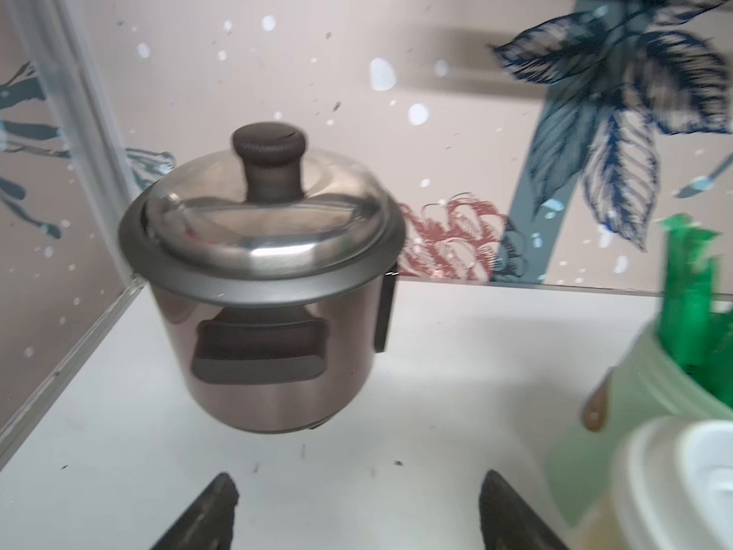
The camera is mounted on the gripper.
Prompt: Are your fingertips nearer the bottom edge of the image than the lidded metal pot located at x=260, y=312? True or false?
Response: True.

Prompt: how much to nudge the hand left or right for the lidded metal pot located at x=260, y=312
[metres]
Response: Left: 0.055 metres.

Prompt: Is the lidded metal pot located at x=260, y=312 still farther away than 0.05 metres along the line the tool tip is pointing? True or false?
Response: True.

